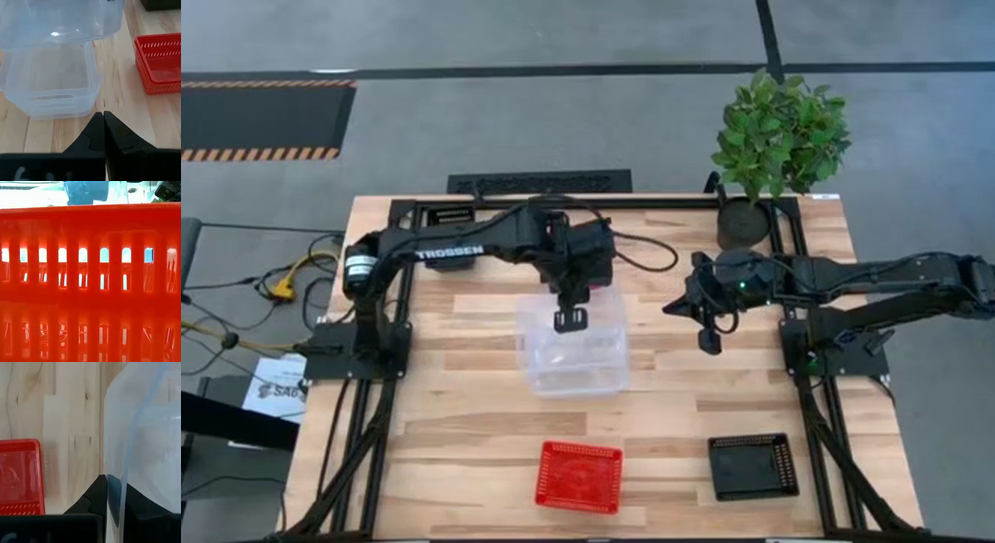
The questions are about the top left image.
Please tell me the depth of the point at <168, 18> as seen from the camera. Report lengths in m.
It's 0.469 metres away.

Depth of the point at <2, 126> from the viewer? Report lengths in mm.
Approximately 282 millimetres.

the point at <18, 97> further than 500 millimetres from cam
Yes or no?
No.

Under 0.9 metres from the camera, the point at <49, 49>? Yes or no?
Yes.

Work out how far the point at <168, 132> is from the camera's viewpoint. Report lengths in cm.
Maybe 28.8 centimetres.

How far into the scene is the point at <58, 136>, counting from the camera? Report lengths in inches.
About 10.9 inches.

